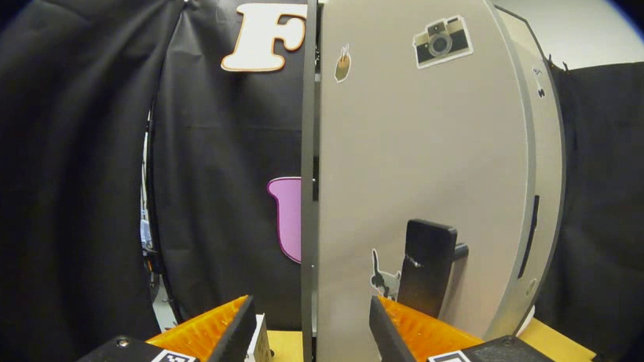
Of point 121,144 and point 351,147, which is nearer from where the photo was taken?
point 351,147

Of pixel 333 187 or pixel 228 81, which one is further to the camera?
pixel 228 81

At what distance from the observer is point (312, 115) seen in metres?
0.304

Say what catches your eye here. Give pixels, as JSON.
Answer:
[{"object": "handle", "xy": [427, 278]}]

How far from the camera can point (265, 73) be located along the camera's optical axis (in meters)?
0.610

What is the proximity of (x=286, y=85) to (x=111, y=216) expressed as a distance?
0.580 meters

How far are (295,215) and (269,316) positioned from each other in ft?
1.347

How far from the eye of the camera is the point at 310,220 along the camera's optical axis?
31.1cm

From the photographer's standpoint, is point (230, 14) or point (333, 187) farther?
point (230, 14)

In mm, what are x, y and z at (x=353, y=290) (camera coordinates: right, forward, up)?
(33, 234, -127)

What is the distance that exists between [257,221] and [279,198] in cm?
9.5

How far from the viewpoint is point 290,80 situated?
0.619 m

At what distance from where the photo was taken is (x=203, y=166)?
619 mm

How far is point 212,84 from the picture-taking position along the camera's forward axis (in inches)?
23.61

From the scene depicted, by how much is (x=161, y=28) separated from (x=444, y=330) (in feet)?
2.862

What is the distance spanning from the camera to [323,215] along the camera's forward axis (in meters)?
0.302

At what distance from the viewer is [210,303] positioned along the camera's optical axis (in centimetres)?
64.4

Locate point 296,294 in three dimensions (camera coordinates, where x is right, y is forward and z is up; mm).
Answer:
(-78, 704, -401)
